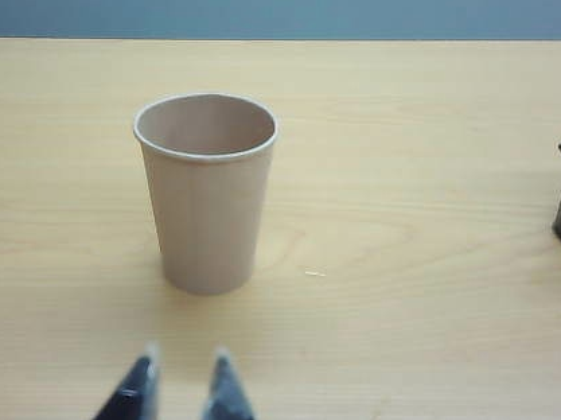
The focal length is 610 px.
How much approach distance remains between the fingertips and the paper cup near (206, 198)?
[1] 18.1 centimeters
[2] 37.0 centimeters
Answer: [1]
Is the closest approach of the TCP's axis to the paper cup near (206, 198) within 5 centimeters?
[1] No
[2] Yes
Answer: [1]
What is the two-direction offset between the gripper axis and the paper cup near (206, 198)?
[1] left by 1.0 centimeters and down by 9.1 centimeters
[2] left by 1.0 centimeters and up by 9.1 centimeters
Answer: [1]
